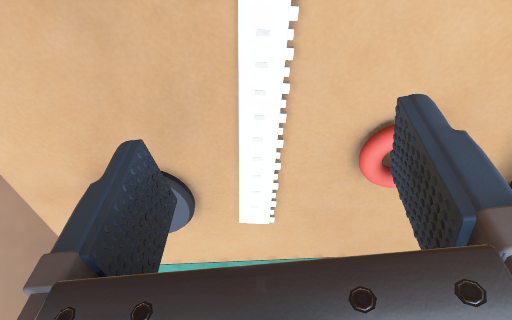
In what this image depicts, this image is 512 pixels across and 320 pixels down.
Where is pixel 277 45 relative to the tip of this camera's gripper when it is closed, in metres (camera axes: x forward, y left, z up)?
(0.166, -0.014, 0.104)

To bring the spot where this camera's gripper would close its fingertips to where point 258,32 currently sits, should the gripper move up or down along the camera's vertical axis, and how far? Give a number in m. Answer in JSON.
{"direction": "up", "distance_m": 0.112}

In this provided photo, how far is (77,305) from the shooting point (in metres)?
0.07

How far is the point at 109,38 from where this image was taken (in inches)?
11.85

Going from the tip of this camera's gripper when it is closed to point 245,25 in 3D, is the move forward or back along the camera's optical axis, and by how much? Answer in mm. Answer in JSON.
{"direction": "forward", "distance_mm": 155}

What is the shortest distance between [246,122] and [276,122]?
1.31 inches

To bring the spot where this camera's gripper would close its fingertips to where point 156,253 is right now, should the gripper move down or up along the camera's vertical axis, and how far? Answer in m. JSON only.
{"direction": "down", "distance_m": 0.038}

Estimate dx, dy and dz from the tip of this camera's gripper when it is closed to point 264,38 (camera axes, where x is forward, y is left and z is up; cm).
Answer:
(16.2, -0.2, 10.9)

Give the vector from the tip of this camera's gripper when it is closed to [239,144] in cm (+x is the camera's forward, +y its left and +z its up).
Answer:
(24.8, 2.5, 1.7)

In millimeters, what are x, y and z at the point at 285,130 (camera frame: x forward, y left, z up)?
(369, -34, 34)

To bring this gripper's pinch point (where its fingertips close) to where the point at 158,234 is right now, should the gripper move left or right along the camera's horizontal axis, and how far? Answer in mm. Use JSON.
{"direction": "left", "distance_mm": 45}

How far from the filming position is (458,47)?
0.30 metres

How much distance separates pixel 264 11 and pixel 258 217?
289 mm

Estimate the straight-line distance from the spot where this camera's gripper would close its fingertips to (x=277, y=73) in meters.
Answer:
0.20

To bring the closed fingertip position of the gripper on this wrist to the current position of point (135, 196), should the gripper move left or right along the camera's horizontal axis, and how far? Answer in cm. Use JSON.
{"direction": "left", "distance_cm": 4.9}

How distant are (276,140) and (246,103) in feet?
0.20

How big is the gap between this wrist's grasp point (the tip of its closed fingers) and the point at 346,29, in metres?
0.21

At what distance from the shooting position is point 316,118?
14.03 inches

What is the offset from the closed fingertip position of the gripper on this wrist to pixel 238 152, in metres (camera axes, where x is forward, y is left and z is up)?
(0.262, 0.027, 0.007)

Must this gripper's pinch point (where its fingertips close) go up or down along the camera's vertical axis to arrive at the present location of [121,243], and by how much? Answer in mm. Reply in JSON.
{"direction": "down", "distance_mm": 28}
